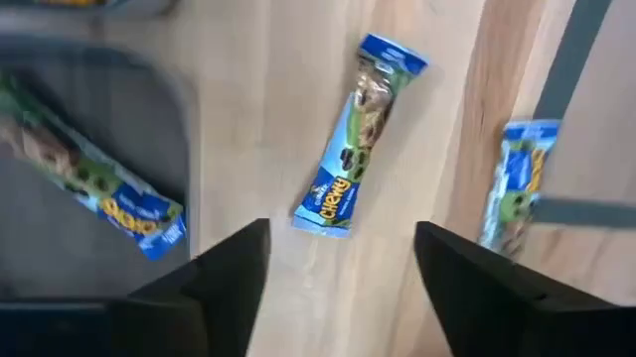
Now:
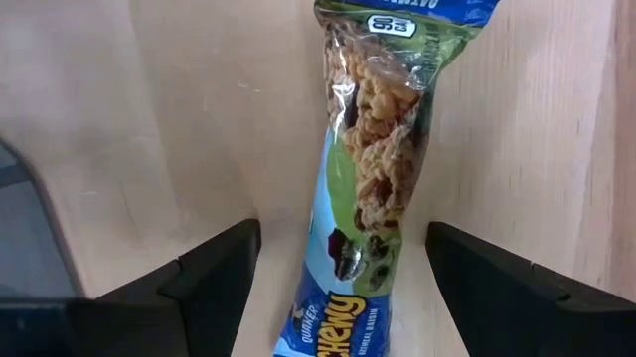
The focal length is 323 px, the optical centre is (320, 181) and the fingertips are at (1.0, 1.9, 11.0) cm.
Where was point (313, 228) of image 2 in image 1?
[331, 148]
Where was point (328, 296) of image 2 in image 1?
[335, 178]
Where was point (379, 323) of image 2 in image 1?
[353, 197]
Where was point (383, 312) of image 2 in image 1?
[355, 192]
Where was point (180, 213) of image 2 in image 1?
[262, 134]
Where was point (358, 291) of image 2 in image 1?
[349, 177]
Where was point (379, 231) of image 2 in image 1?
[364, 150]
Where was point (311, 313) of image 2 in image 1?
[324, 188]
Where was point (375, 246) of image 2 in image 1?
[361, 158]
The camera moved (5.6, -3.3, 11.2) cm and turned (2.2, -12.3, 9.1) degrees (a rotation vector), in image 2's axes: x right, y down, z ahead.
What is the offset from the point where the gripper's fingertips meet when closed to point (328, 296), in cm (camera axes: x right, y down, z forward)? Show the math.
In image 1: (335, 178)
Lens distortion: small
With the camera's turn undone = (335, 178) rotated by (-2.2, 12.3, -9.1) degrees = (406, 182)
Shift in y = 182 − 296 = -114 px
Pixels from centre = 182 − 181 = 1 px
Depth = (focal length × move down − pixels from centre × move ahead) ÷ shift = (323 × (-3.3) − 1 × 11.2) ÷ (-114) = (-1065.9 − 11.2) ÷ (-114) = -1077.1 ÷ (-114) = 9.4 cm
Right of the camera = (x − centre x) × depth ÷ focal length = (328 − 320) × 9.4 ÷ 323 = 0.2 cm
Down from the camera = (y − centre y) × depth ÷ focal length = (296 − 181) × 9.4 ÷ 323 = 3.3 cm
Offset = (right, down, depth) − fingertips = (0.2, 3.3, 9.4) − (1.0, 1.9, 11.0) = (-0.8, 1.4, -1.6) cm
Would closing now pinch that exact spot? yes
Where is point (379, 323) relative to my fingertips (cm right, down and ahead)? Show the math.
In image 1: (353, 197)
Lens distortion: small
With the camera's turn undone = (353, 197) rotated by (-2.2, 12.3, -9.1) degrees = (429, 199)
Shift in y = 199 − 323 = -124 px
Pixels from centre = 199 − 181 = 18 px
Depth = (focal length × move down − pixels from centre × move ahead) ÷ shift = (323 × (-3.3) − 18 × 11.2) ÷ (-124) = (-1065.9 − 201.6) ÷ (-124) = -1267.5 ÷ (-124) = 10.2 cm
Right of the camera = (x − centre x) × depth ÷ focal length = (379 − 320) × 10.2 ÷ 323 = 1.9 cm
Down from the camera = (y − centre y) × depth ÷ focal length = (323 − 181) × 10.2 ÷ 323 = 4.5 cm
Offset = (right, down, depth) − fingertips = (1.9, 4.5, 10.2) − (1.0, 1.9, 11.0) = (0.9, 2.6, -0.8) cm
Would closing now pinch that exact spot? no
